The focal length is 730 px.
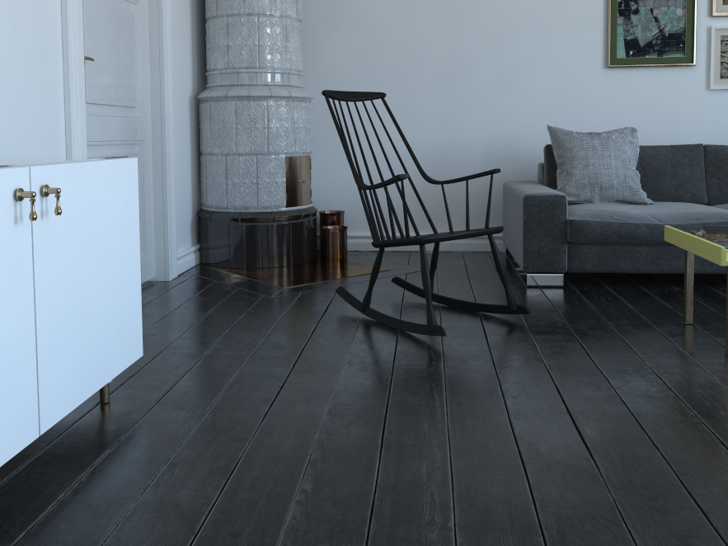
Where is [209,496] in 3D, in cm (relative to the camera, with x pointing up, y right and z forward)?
(-49, -34, 169)

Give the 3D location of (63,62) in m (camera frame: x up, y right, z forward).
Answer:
(0.83, -1.19, 2.79)

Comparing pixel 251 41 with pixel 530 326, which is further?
pixel 251 41

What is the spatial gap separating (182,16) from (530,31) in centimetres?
222

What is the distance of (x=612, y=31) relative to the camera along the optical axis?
4.56 metres

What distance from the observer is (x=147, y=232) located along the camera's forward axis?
3877 millimetres

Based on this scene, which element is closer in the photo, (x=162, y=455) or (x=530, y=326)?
(x=162, y=455)

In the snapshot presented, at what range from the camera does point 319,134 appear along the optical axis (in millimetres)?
4863

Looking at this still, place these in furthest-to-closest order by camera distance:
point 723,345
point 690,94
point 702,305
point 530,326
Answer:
point 690,94 → point 702,305 → point 530,326 → point 723,345

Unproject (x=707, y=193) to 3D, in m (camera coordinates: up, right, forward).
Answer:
(0.47, 2.06, 4.31)

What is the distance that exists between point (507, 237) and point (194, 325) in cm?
212

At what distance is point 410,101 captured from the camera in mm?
4764

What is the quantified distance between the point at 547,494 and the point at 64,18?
2.42m

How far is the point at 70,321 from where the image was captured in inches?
71.6

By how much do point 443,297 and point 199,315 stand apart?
1110 millimetres

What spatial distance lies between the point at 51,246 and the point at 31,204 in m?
0.18

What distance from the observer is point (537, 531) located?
1529 mm

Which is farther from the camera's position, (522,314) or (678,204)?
(678,204)

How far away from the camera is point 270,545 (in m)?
1.49

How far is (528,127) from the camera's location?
4.73 m

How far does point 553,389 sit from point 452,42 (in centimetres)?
301

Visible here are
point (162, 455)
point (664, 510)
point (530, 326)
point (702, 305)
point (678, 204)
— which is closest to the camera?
point (664, 510)

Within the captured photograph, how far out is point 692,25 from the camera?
451 cm
